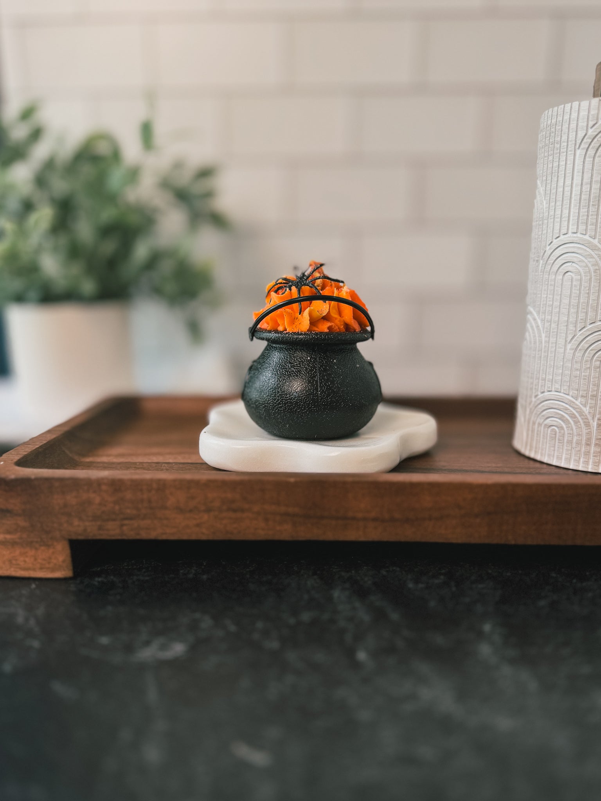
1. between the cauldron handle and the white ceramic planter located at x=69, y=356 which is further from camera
The white ceramic planter.
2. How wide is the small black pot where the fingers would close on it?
About 87 mm.
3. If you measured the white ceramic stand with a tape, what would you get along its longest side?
About 150 mm.
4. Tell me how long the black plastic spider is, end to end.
About 50 mm.
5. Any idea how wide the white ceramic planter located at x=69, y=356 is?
About 131 mm.
